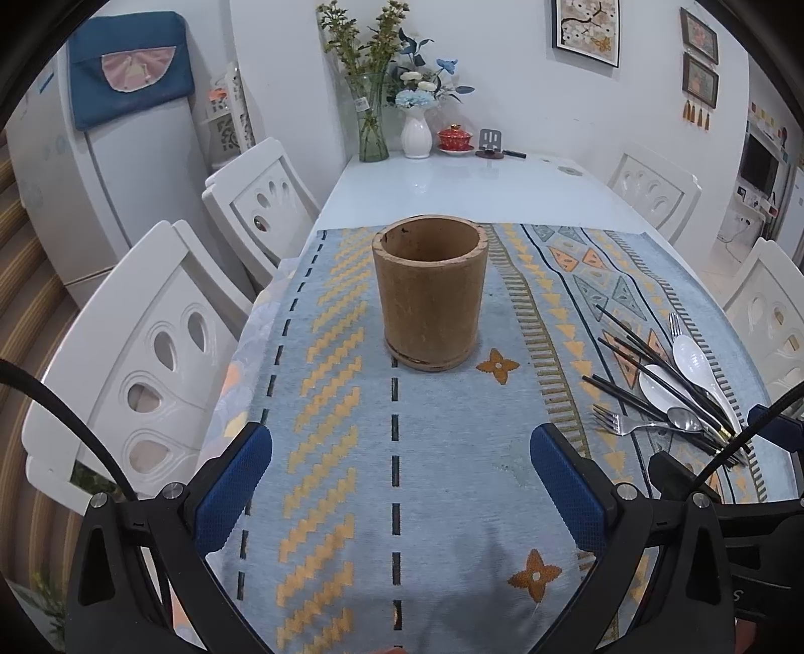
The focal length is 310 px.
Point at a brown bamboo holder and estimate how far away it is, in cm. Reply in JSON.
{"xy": [442, 277], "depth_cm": 22.1}
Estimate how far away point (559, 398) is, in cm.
26.7
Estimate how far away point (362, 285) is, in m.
0.400
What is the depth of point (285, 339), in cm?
33.6
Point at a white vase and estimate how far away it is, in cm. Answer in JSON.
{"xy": [417, 139], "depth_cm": 79.0}
